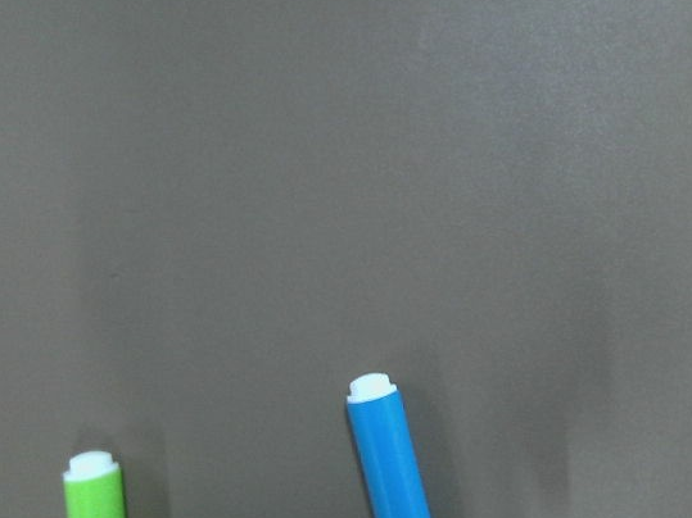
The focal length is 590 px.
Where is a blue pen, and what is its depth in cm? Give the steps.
Position in the image: (374, 400)
Endpoints: (368, 489), (419, 476)
Size in pixels = sqrt((419 - 368)^2 + (489 - 476)^2) = 53 px
Actual size ≈ 1.5 cm
Depth = focal length * actual size / size in pixels = 590 * 1.5 / 53 = 16.7 cm
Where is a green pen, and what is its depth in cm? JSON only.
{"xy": [94, 490], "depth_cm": 17.6}
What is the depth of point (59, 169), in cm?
19.4
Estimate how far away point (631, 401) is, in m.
0.181
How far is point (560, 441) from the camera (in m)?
0.182
